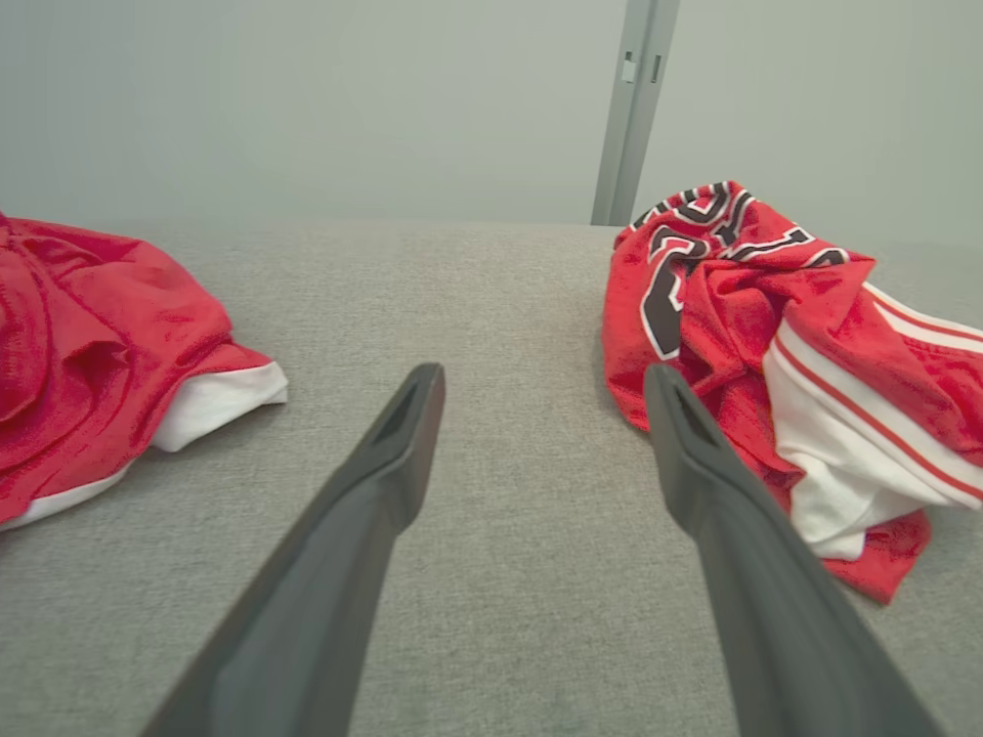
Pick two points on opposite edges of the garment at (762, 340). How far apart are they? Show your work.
Physical size ≈ 18.8 cm
Endpoints: (620, 233), (982, 505)
Size in the image = sqrt((982 - 620)^2 + (505 - 233)^2) = 453 px
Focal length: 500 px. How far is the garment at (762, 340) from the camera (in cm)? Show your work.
Depth = focal length * physical size / size in the image = 500 * 18.8 / 453 = 20.8 cm
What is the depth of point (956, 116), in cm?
75.4
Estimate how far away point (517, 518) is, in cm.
20.1
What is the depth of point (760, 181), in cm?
76.9
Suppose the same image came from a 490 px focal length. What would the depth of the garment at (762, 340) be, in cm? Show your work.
Depth = focal length * physical size / size in the image = 490 * 18.8 / 453 = 20.3 cm
